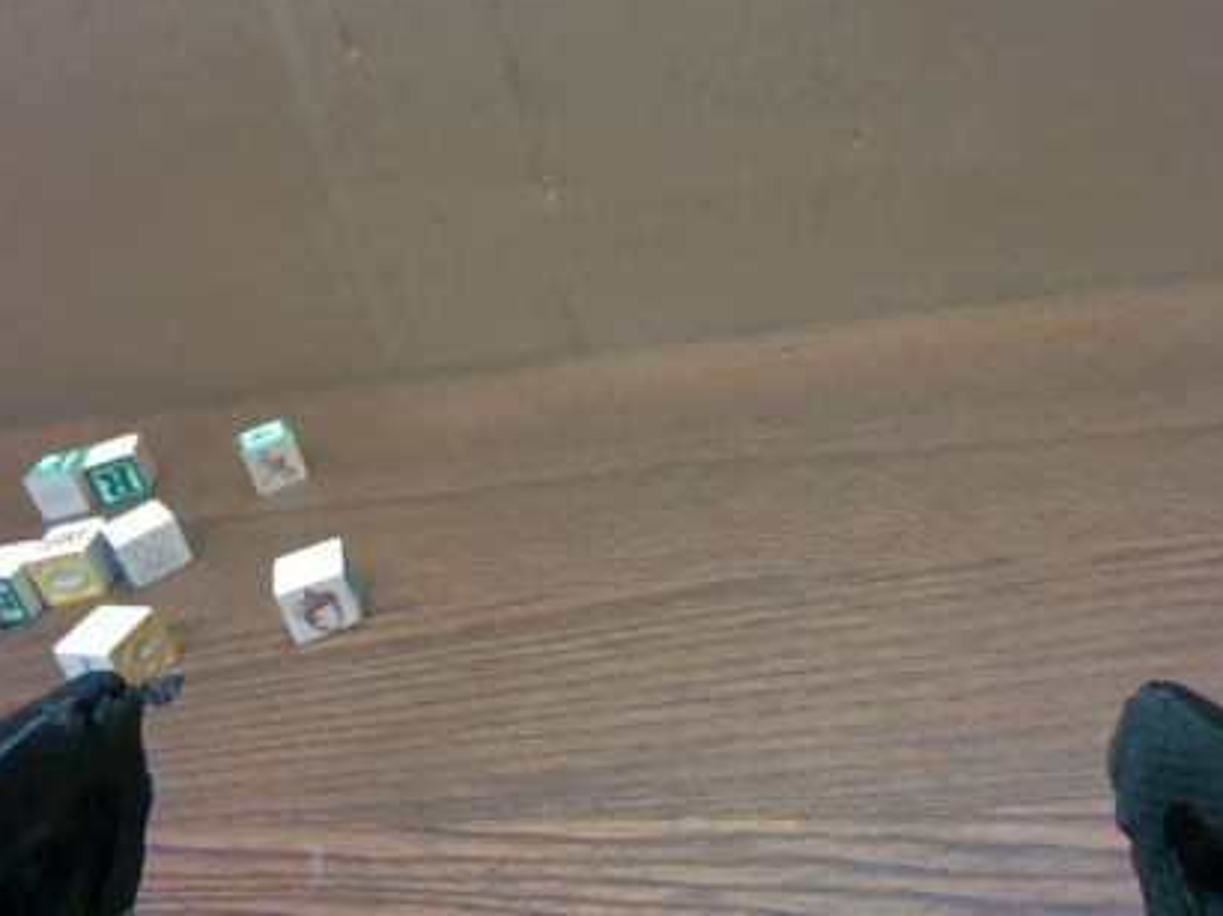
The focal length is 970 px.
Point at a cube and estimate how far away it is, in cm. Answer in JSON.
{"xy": [320, 598], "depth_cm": 42.0}
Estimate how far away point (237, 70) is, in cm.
60.3
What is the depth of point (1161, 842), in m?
0.089
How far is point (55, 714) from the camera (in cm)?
7.9
